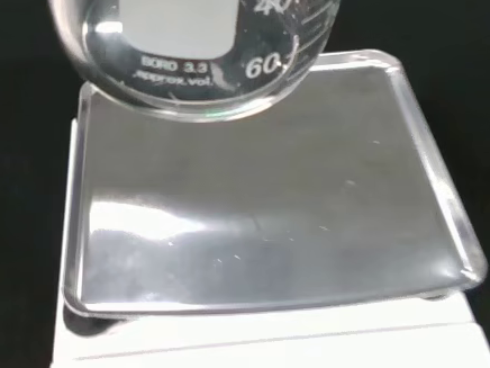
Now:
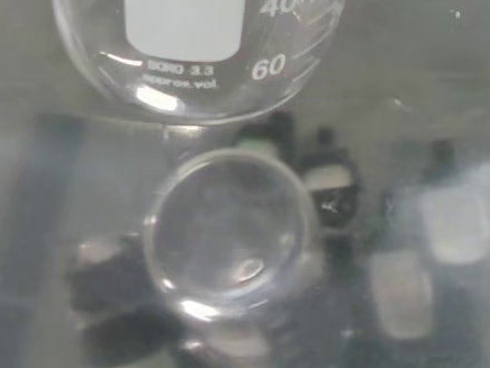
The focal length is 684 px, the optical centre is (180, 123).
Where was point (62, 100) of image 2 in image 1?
[189, 178]
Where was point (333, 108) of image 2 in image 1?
[324, 182]
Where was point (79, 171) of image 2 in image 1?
[203, 212]
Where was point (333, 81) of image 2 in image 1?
[323, 170]
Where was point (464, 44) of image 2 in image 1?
[385, 153]
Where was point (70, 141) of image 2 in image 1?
[196, 197]
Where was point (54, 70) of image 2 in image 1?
[182, 163]
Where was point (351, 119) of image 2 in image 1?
[333, 188]
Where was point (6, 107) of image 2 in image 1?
[160, 181]
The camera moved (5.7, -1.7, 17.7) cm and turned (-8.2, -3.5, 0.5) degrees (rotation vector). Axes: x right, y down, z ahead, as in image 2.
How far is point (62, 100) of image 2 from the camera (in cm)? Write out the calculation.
In image 1: (189, 178)
Lens distortion: small
With the camera's turn undone = (189, 178) rotated by (8.2, 3.5, -0.5) degrees = (231, 80)
Shift in x = 231 - 62 = 169 px
Pixels from centre = 231 - 180 = 51 px
Depth = (focal length · move right - pixels from centre · move ahead) / shift = (684 · 5.7 - 51 · 17.7) / 169 = (3898.8 - 902.7) / 169 = 2996.1 / 169 = 17.7 cm
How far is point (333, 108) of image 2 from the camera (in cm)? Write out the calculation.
In image 1: (324, 182)
Lens distortion: small
With the camera's turn undone = (324, 182) rotated by (8.2, 3.5, -0.5) degrees = (368, 83)
Shift in x = 368 - 333 = 35 px
Pixels from centre = 368 - 180 = 188 px
Depth = (focal length · move right - pixels from centre · move ahead) / shift = (684 · 5.7 - 188 · 17.7) / 35 = (3898.8 - 3327.6) / 35 = 571.2 / 35 = 16.3 cm
